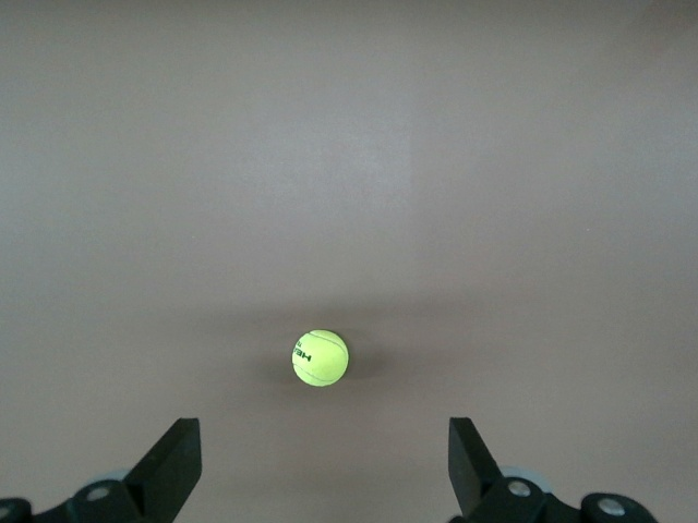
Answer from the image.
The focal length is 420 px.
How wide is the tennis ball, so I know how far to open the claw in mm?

64

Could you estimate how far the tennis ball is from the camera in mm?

474

